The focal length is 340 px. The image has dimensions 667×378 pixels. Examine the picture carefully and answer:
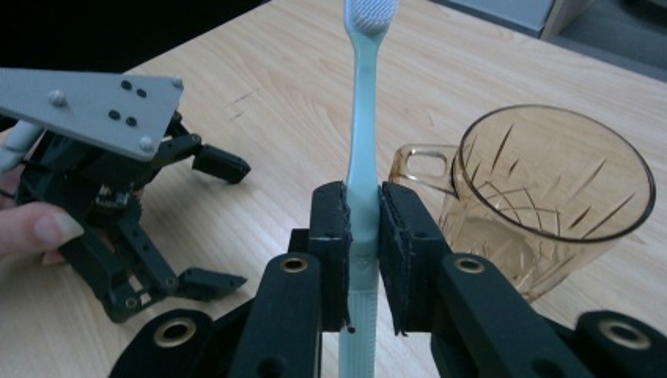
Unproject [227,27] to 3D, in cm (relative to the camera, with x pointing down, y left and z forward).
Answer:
(-21.2, 13.9, 44.9)

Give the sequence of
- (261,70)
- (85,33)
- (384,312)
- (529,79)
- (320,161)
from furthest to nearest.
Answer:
(85,33) → (261,70) → (529,79) → (320,161) → (384,312)

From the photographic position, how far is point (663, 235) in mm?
228

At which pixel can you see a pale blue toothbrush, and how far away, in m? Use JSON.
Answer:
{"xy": [362, 118], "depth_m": 0.098}

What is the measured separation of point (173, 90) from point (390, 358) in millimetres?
193

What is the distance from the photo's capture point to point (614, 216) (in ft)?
0.497

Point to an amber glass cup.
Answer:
[552, 196]

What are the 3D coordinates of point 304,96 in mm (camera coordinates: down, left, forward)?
(-93, 29, 346)

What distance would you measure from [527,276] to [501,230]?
0.113ft

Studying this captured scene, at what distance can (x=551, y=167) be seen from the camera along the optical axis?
0.190 m

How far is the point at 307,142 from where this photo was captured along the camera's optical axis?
307 mm

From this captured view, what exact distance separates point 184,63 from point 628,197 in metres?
0.424

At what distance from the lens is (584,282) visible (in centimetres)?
21.3

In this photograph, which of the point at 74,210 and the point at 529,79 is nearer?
the point at 74,210

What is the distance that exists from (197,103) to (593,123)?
333 millimetres

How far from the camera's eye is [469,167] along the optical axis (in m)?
0.197

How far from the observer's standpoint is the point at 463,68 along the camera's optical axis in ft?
1.180

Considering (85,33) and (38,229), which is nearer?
(38,229)

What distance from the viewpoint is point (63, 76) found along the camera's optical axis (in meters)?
0.145
